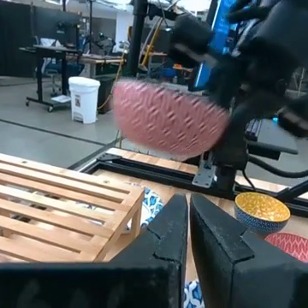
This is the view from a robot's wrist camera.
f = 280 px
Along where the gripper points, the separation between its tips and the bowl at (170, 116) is 0.140 metres.
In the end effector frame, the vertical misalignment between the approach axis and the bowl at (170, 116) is 0.007 metres up.
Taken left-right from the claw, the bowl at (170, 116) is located 0.005 metres left.
